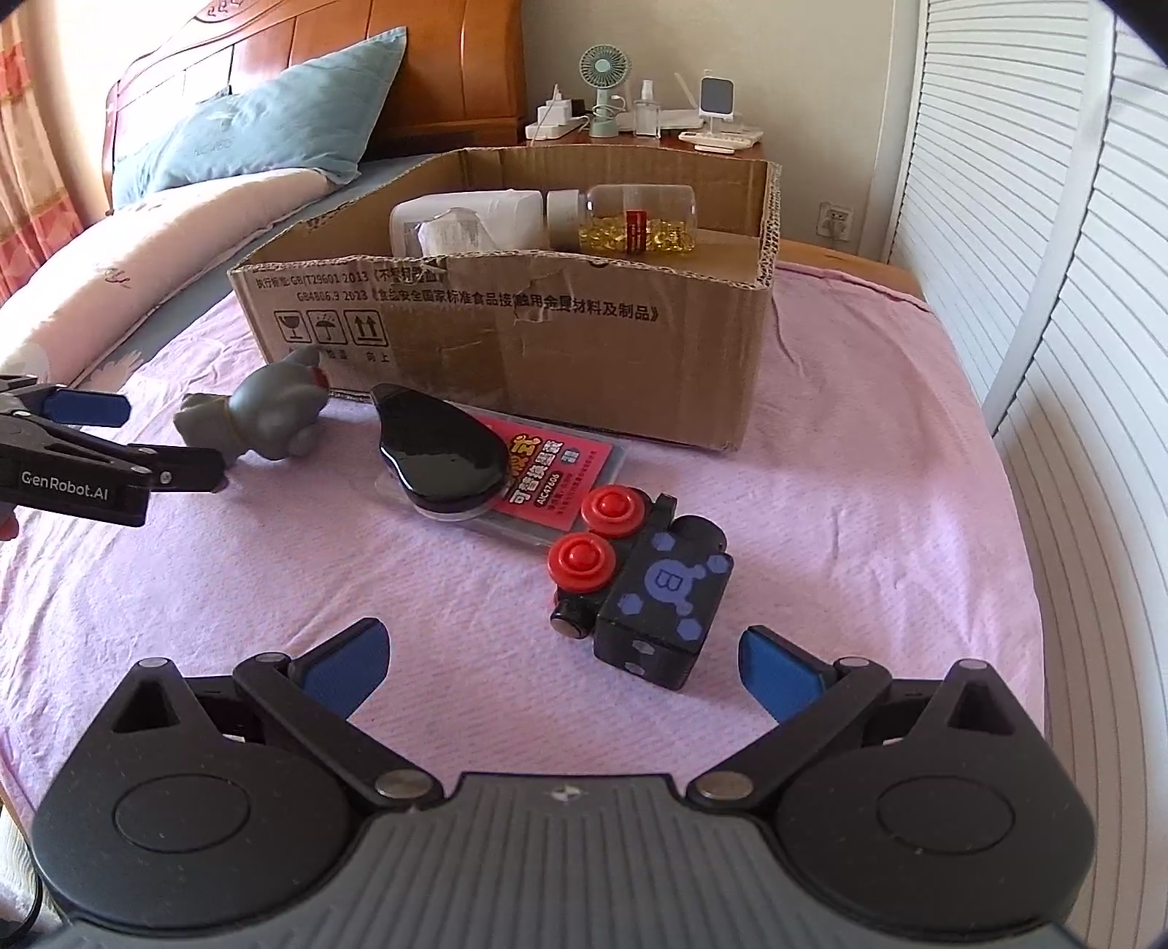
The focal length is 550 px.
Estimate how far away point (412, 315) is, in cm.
21.0
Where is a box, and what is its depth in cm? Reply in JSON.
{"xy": [630, 347], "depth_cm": 18.9}
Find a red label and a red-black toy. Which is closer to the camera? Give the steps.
Red label: at (553, 466), depth ≈ 20.6 cm
Red-black toy: at (642, 581), depth ≈ 14.8 cm
Depths: 14.8 < 20.6
Closer: red-black toy
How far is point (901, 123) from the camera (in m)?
0.804
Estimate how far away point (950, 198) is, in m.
0.645
